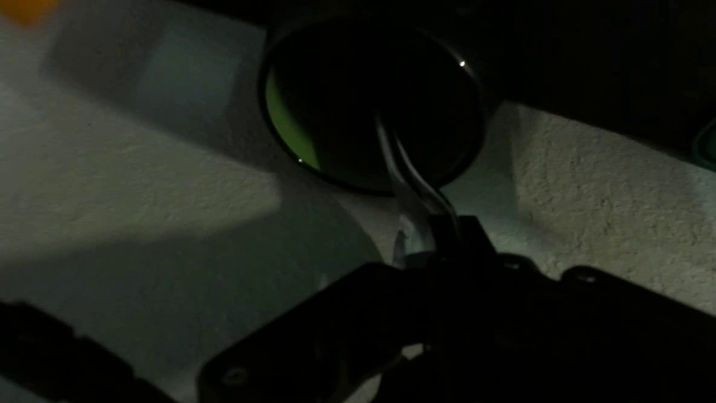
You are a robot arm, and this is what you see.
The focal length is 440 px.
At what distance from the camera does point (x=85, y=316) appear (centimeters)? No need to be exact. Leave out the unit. 17
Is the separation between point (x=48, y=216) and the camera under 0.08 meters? no
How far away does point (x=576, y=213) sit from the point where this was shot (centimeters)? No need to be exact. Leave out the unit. 23
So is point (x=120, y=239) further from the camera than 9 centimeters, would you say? yes
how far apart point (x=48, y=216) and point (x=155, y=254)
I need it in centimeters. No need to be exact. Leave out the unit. 5
